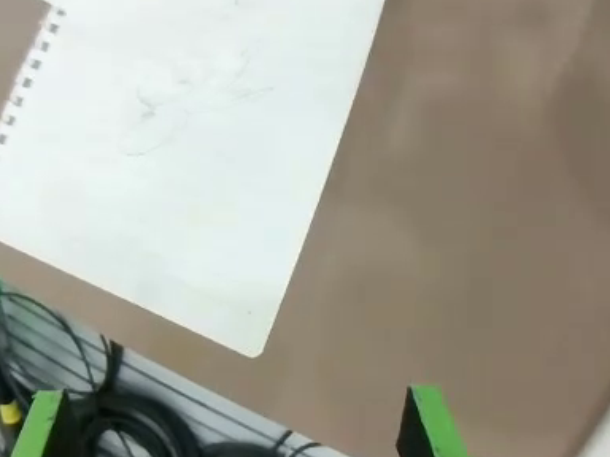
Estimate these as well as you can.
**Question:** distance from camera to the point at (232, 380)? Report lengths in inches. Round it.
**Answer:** 18 inches

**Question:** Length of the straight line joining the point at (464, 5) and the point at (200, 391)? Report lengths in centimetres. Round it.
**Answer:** 51 centimetres

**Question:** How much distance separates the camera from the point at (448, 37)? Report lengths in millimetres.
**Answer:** 339 millimetres

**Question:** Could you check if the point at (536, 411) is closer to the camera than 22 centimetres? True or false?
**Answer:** False

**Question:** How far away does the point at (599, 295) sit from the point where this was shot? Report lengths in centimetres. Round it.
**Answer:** 35 centimetres

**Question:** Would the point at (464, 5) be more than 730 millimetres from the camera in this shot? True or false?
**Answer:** False

